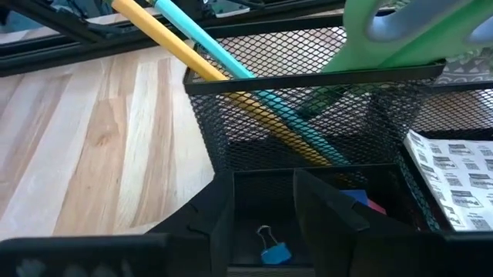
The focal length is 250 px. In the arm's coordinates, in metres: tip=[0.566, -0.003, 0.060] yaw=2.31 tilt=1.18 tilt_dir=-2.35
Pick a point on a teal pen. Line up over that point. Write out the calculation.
Teal pen: at (219, 57)
Going straight down, the gripper lands at: (274, 238)
Offset right in the image: about -0.017 m
Offset up in the image: about 0.040 m
Image right, in the arm's axes = (cos(yaw), sin(yaw)) = (cos(2.31), sin(2.31)) = (-0.674, 0.739)
Image up, in the arm's axes = (-sin(yaw), cos(yaw)) = (-0.739, -0.674)
Move = offset right * image right + offset up * image up = -0.017 * (-0.674, 0.739) + 0.040 * (-0.739, -0.674) = (-0.018, -0.040) m
Target = tip + move = (0.566, -0.003) + (-0.018, -0.040) = (0.548, -0.043) m
Length of the move = sqrt((-0.018)^2 + (-0.040)^2) = 0.044 m
Already lined up (within 0.02 m)? 0.044 >= 0.02, so no
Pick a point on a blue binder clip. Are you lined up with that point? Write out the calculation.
Blue binder clip: at (274, 252)
Going straight down, the gripper lands at: (274, 238)
Offset right in the image: about 0.000 m
Offset up in the image: about -0.011 m
Image right, in the arm's axes = (cos(yaw), sin(yaw)) = (cos(2.31), sin(2.31)) = (-0.674, 0.739)
Image up, in the arm's axes = (-sin(yaw), cos(yaw)) = (-0.739, -0.674)
Move = offset right * image right + offset up * image up = 0.000 * (-0.674, 0.739) + (-0.011) * (-0.739, -0.674) = (0.008, 0.007) m
Target = tip + move = (0.566, -0.003) + (0.008, 0.007) = (0.574, 0.004) m
Length of the move = sqrt(0.008^2 + 0.007^2) = 0.011 m
Lined up (within 0.02 m)? 0.011 < 0.02, so yes
